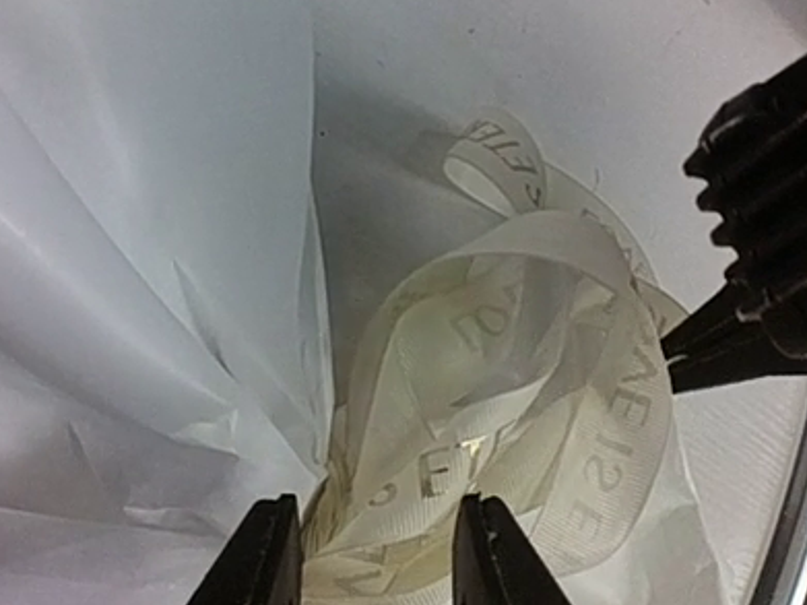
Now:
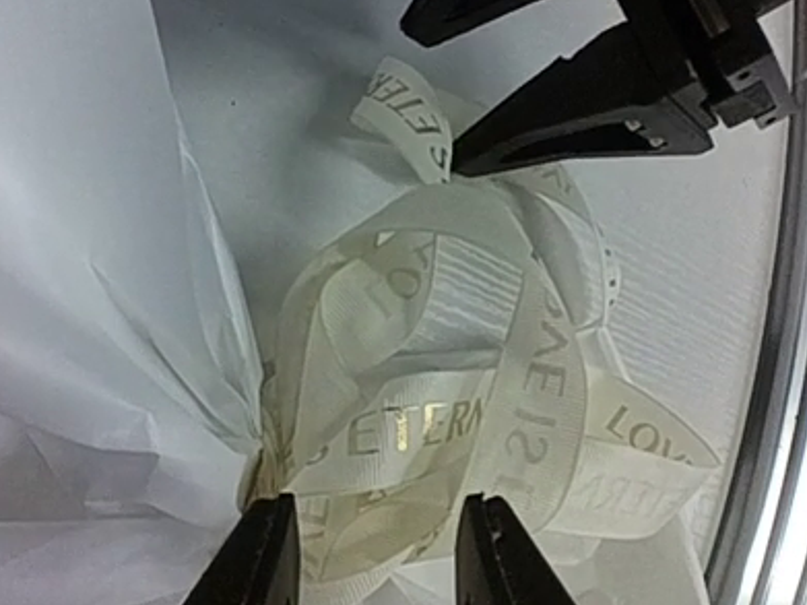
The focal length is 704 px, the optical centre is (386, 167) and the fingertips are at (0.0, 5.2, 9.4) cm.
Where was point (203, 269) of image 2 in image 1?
[294, 277]
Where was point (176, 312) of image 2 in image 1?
[260, 319]
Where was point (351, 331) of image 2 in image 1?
[429, 363]
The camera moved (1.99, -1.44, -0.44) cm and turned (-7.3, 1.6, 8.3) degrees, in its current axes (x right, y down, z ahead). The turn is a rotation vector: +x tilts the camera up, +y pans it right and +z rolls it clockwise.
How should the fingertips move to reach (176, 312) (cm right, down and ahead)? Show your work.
Match in image 1: (260, 319)
Lens distortion: too large to triangulate
Estimated depth ≈ 13.3 cm
Right of the camera ≈ -4.2 cm
Down from the camera ≈ 2.9 cm
From the fingertips = (right, down, depth) − fingertips = (-4.2, 2.9, 13.3) − (0.0, 5.2, 9.4) = (-4.2, -2.3, 3.9) cm
If I closed now, would that point be between the fingertips? no
